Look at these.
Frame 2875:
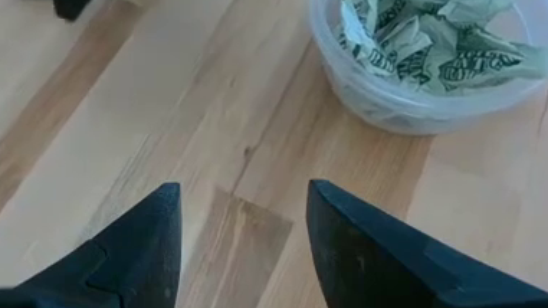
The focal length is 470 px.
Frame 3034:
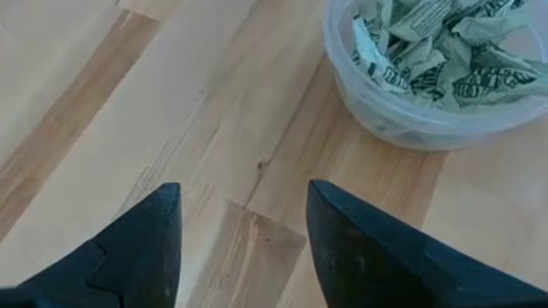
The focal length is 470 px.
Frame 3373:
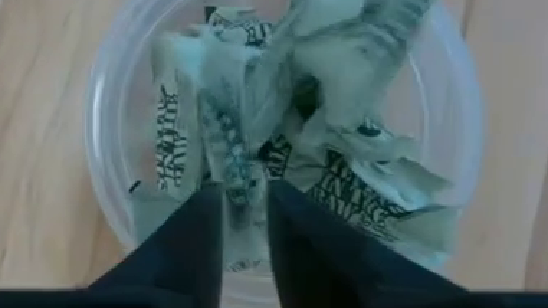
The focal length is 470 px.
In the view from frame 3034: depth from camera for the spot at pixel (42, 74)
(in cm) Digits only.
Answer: 26.1
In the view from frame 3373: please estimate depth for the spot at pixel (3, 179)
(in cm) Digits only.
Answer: 16.3
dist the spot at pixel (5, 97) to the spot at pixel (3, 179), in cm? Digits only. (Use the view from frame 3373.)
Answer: 3.1
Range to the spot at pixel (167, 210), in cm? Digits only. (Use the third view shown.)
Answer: 11.1
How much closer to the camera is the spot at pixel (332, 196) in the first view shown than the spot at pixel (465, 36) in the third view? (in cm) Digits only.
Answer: 9.1
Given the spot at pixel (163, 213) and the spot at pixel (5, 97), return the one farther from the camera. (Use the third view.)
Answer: spot at pixel (5, 97)
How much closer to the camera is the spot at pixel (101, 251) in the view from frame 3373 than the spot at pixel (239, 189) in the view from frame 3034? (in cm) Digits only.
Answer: 6.2
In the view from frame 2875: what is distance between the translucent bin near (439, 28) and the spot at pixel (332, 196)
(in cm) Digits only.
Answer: 14.6
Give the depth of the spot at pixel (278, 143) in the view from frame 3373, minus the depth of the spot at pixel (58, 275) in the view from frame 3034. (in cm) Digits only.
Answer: 6.5
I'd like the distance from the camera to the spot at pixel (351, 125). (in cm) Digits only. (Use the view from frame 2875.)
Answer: 24.4
